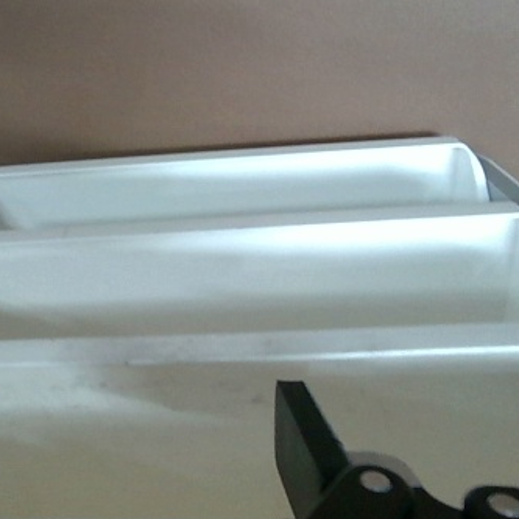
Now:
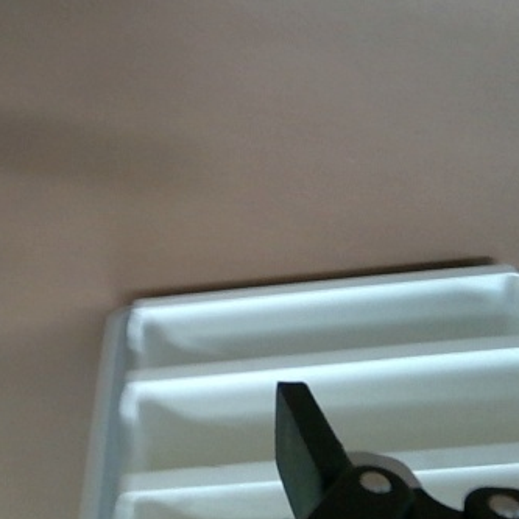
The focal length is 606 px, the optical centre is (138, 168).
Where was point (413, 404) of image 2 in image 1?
[294, 293]
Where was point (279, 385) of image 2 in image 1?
on the gripper
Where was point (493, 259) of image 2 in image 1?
[433, 132]
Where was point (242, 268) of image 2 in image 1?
[106, 132]
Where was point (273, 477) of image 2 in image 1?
[31, 352]
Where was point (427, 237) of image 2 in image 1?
[347, 95]
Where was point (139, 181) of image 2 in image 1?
out of view
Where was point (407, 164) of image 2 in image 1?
out of view
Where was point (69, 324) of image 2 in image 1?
out of view
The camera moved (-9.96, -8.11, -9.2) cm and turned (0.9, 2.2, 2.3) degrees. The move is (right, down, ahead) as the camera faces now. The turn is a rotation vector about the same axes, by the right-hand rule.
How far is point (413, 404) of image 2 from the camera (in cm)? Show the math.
Match in image 1: (294, 293)
Lens distortion: small
With the camera's turn undone = (294, 293) rotated by (-0.9, -2.2, -2.3) degrees = (275, 296)
Parallax in x = 275 - 413 = -138 px
Pixels from centre = 275 - 138 = 137 px
Depth = (focal length * move right - pixels from centre * move ahead) / parallax = (606 * (-9.96) - 137 * (-9.2)) / (-138) = (-6035.76 - (-1260.4)) / (-138) = -4775.36 / (-138) = 34.6 cm
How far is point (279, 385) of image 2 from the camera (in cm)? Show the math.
Match in image 1: it moves with the camera, so can't triangulate
Estimated depth ~ 14.6 cm
